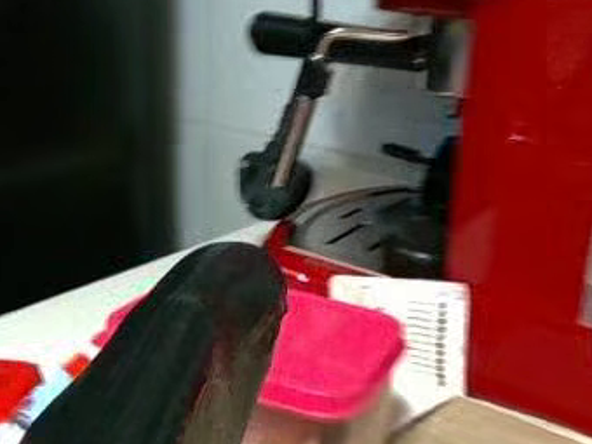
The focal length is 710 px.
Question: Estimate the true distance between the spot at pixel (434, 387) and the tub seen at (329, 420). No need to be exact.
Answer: Approximately 12 centimetres.

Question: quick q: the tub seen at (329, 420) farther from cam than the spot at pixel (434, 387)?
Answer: No.

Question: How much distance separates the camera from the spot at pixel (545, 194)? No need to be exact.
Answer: Approximately 28 centimetres.

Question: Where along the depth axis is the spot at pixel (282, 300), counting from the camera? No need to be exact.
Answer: Approximately 10 centimetres.

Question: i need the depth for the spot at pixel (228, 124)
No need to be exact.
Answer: Approximately 66 centimetres.

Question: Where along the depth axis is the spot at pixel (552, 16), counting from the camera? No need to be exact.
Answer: Approximately 26 centimetres.

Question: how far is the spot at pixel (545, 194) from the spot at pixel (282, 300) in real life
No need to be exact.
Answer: Approximately 20 centimetres.

